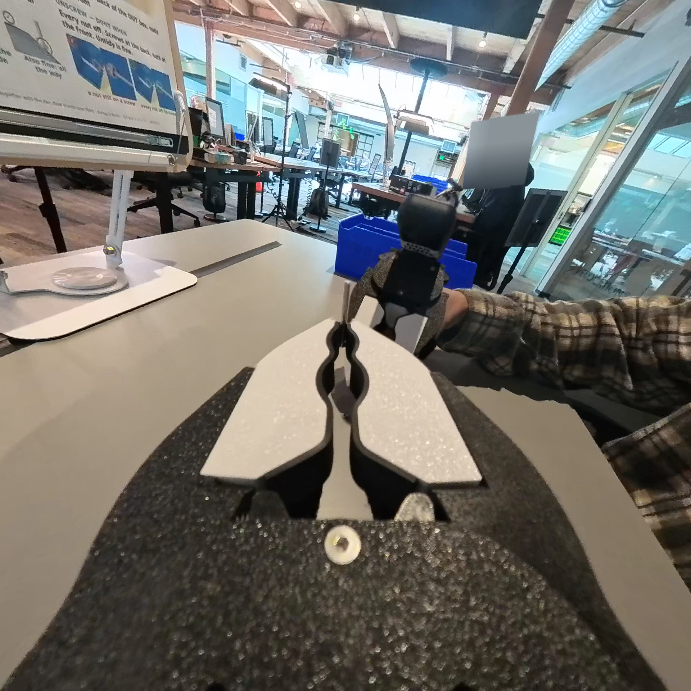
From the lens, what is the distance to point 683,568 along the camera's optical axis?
24.8cm

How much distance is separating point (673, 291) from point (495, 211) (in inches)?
70.43

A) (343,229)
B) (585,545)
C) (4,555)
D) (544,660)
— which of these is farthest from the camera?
(343,229)

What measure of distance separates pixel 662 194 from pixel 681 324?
3.518m

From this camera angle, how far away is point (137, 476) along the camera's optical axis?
0.063m

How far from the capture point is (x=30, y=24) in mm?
232

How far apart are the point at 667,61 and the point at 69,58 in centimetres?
512.0

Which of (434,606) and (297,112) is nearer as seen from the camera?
(434,606)

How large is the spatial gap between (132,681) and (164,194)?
2.801 metres

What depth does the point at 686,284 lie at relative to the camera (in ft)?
7.057

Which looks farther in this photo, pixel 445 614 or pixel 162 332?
pixel 162 332

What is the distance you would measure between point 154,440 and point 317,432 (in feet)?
0.676

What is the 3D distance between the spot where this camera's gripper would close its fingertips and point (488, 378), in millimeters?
336

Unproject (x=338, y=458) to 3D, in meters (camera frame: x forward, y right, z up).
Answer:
(0.242, -0.006, -0.095)

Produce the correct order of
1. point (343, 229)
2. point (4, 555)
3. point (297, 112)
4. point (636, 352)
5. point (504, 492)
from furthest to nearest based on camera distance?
point (297, 112) > point (343, 229) > point (636, 352) > point (4, 555) > point (504, 492)

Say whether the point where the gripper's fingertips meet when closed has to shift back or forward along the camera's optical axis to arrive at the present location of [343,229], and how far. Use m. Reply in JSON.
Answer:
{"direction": "forward", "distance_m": 0.434}

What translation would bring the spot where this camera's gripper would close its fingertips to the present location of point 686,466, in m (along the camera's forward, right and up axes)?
(0.135, 0.328, -0.127)

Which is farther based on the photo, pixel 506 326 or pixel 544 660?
pixel 506 326

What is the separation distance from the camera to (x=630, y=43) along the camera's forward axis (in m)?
3.782

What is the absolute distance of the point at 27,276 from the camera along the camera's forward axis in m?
0.345

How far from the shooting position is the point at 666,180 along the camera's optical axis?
2540mm

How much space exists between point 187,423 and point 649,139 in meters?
4.707

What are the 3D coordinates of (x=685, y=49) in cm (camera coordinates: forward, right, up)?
(273.4, 320.6, 279.2)

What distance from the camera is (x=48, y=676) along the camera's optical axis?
0.039 m

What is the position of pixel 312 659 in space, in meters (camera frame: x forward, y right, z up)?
(0.038, -0.004, -0.041)

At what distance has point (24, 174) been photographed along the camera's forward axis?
10.379 ft

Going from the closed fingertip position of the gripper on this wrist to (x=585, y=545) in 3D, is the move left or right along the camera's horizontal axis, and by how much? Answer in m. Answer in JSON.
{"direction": "right", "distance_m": 0.188}
